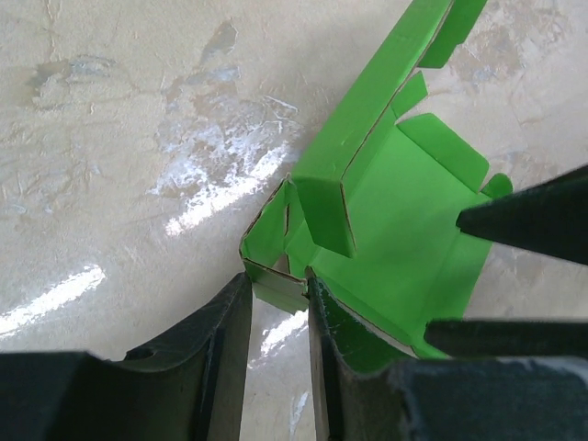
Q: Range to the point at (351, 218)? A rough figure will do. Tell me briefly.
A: Depth: 225 millimeters.
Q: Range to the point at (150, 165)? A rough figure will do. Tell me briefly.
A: Depth: 198 millimeters.
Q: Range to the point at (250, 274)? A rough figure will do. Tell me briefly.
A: Depth: 135 millimeters.
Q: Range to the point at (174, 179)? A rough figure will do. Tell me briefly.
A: Depth: 201 millimeters.
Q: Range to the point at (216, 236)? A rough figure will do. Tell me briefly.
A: Depth: 204 millimeters.
